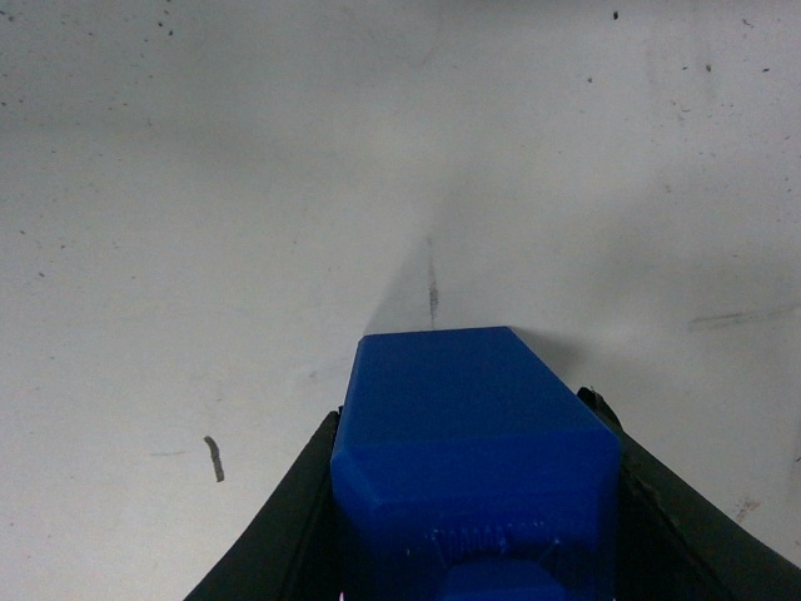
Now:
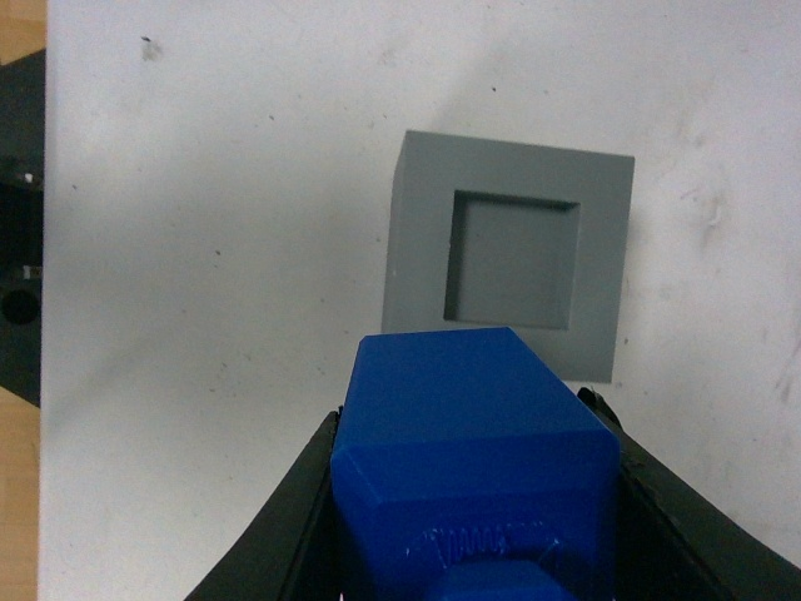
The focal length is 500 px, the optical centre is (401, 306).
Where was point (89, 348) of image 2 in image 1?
out of view
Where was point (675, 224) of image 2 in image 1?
out of view
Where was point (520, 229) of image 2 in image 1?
out of view
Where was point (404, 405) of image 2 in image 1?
on the gripper
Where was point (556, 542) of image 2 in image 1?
on the gripper
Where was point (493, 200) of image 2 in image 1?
out of view
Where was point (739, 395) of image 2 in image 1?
out of view
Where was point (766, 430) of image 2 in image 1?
out of view
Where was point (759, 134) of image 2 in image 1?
out of view
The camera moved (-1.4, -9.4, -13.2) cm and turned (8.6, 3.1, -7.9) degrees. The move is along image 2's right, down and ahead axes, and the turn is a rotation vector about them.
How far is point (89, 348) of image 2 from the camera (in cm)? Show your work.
In image 1: out of view, so can't triangulate
Depth by eye ≈ 24.8 cm
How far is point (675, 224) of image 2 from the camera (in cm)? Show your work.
In image 1: out of view, so can't triangulate
Depth by eye ≈ 27.6 cm
